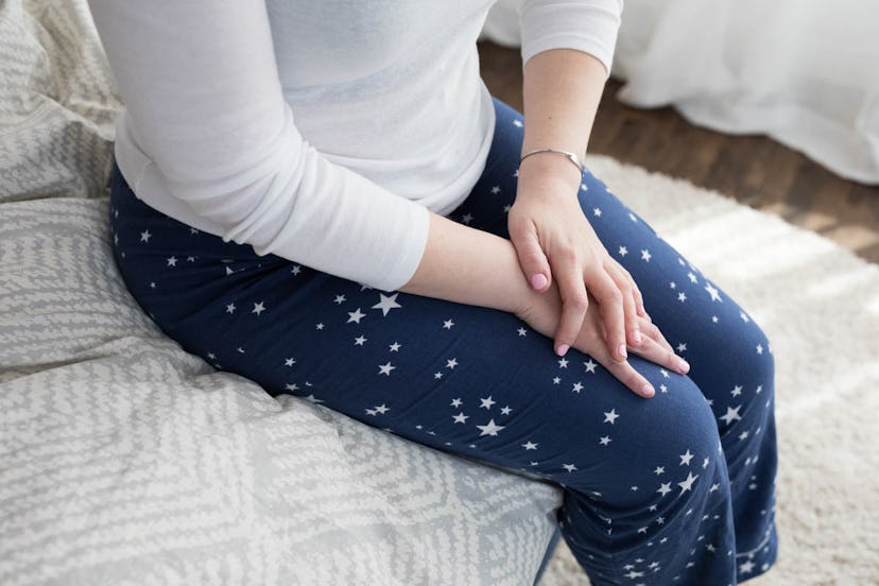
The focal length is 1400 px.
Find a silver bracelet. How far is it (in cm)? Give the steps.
Location: (565, 153)
Edge pixels: (523, 154), (585, 166)
Apparent size = sqrt((585 - 523)**2 + (166 - 154)**2) = 63 px
Physical size ~ 5.6 cm
Depth = focal length * physical size / apparent size = 1400 * 5.6 / 63 = 124.4 cm
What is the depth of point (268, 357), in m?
1.154
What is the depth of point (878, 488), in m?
1.592
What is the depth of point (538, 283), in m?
1.140
